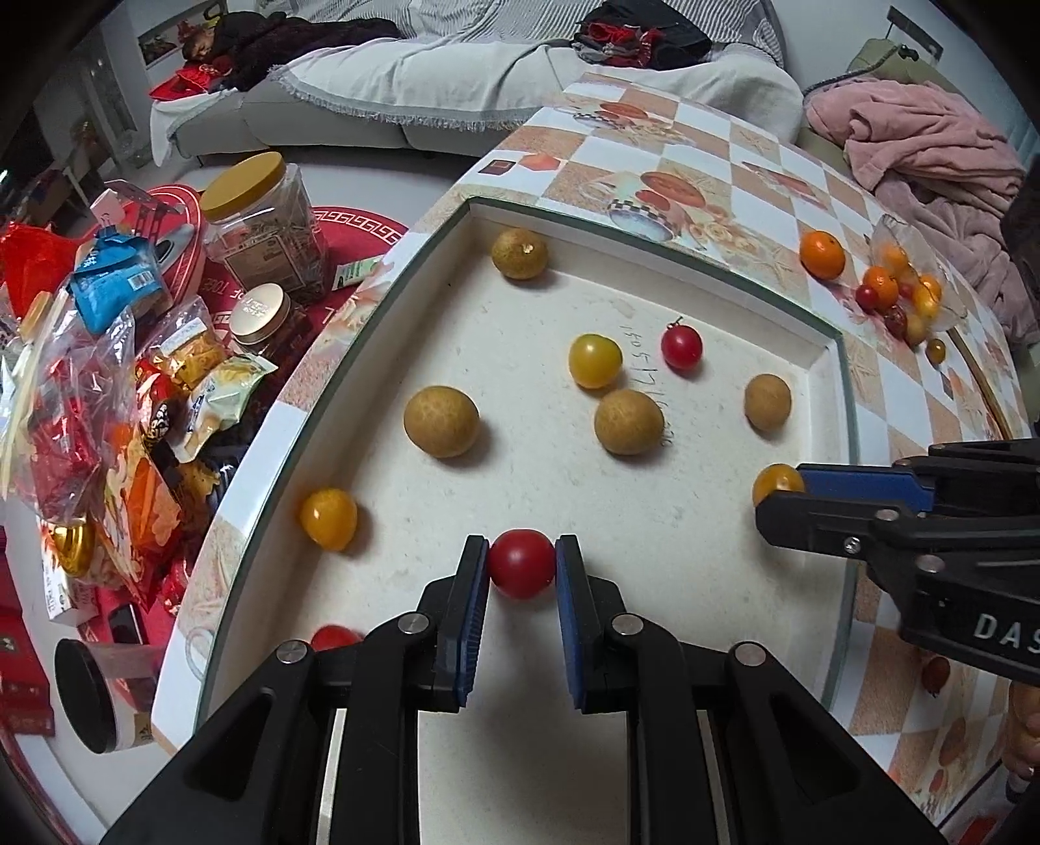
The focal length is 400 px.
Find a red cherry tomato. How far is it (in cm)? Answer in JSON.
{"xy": [522, 563], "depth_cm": 11.0}
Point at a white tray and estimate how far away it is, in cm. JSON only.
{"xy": [826, 363], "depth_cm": 16.7}
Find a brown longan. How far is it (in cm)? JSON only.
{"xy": [629, 422], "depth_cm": 13.9}
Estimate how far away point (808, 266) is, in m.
0.220
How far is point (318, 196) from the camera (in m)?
1.060
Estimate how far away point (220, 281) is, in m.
0.447
